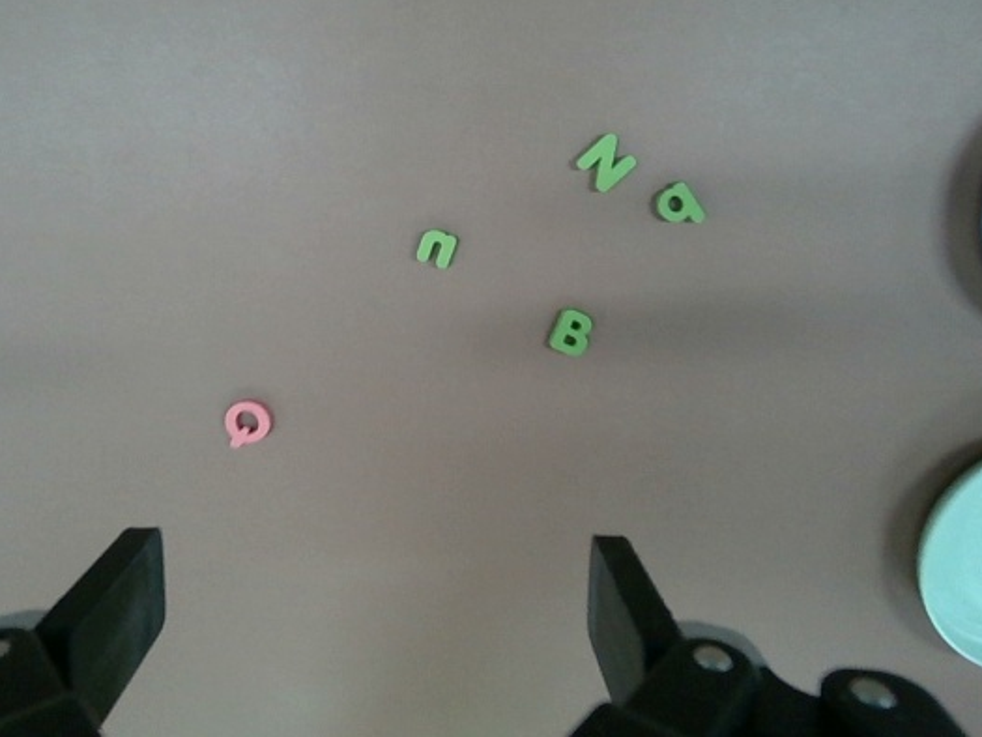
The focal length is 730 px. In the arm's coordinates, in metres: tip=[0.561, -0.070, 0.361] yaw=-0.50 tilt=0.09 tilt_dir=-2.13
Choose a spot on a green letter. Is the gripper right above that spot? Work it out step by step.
Green letter: pixel (573, 326)
Where the gripper would land: (411, 291)
Error right in the picture ≈ 0.116 m
Error up in the picture ≈ -0.028 m
Picture right, in the arm's axes = (cos(yaw), sin(yaw)) = (cos(-0.50), sin(-0.50)) = (0.878, -0.479)
Picture up, in the arm's axes = (-sin(yaw), cos(yaw)) = (0.479, 0.878)
Move = error right × picture right + error up × picture up = 0.116 × (0.878, -0.479) + (-0.028) × (0.479, 0.878) = (0.088, -0.080) m
Target = tip + move = (0.561, -0.070) + (0.088, -0.080) = (0.649, -0.150) m
Length of the move = √(0.088² + (-0.080)²) = 0.119 m
Lined up (within 0.02 m)? 0.119 ≥ 0.02, so no
